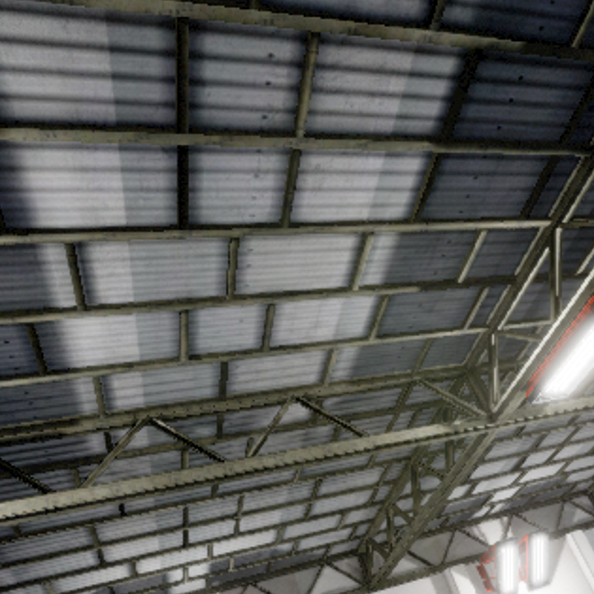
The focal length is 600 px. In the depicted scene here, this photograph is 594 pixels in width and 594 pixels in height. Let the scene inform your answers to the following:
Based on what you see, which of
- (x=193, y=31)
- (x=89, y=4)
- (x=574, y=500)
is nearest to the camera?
(x=89, y=4)

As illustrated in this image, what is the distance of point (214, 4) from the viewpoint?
4.65m

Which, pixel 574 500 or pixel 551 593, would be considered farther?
pixel 574 500

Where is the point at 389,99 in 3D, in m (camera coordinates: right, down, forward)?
(0.84, -1.63, 5.54)

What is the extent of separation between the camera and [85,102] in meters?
4.98

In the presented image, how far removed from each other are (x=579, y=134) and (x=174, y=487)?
19.5 ft

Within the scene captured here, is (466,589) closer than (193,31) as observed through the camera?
No

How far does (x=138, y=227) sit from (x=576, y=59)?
13.8 feet

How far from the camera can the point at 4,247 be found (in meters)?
5.68

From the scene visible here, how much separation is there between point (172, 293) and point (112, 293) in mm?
565

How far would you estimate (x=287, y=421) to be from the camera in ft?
29.4

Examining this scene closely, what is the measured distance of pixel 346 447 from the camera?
7751 millimetres

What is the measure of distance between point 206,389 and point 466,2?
5084 mm

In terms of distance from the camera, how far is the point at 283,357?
307 inches

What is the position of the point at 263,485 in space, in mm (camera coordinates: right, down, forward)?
(-565, 3330, 10281)

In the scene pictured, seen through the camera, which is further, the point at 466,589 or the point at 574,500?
the point at 574,500

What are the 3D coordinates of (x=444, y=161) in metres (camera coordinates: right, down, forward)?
(1.49, -1.28, 6.17)

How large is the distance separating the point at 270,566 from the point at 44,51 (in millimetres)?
11709

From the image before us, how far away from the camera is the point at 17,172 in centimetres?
524

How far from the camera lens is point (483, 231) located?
693 cm

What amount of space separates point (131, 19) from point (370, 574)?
41.9 ft

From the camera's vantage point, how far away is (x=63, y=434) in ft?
24.5

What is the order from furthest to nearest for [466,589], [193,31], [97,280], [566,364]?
[466,589] > [566,364] > [97,280] > [193,31]
